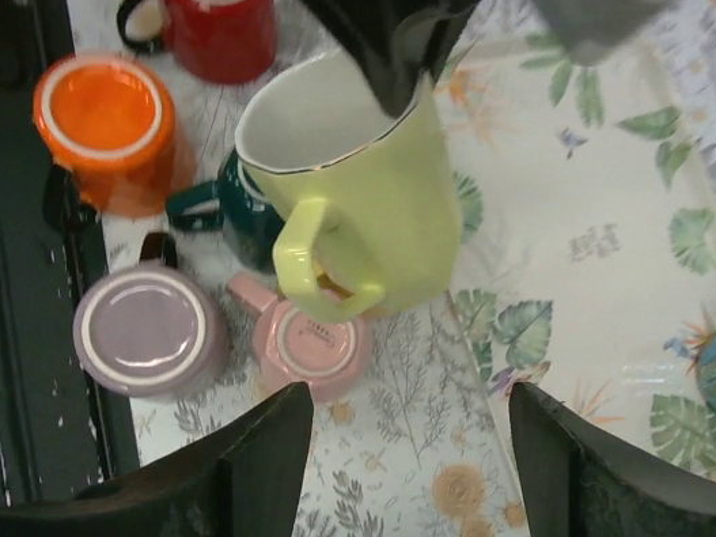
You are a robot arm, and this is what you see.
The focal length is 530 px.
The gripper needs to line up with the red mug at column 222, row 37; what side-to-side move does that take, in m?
0.138 m left.
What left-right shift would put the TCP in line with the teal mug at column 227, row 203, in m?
0.116 m left.
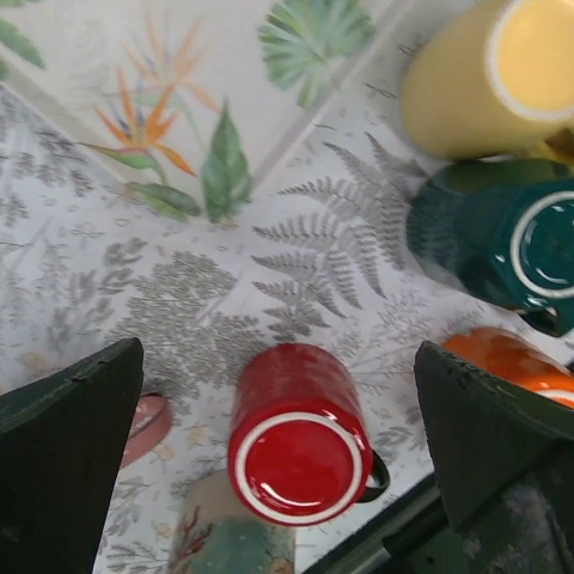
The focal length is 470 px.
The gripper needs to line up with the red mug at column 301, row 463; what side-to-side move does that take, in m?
0.013 m right.
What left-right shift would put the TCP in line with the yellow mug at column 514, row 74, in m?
0.101 m right.
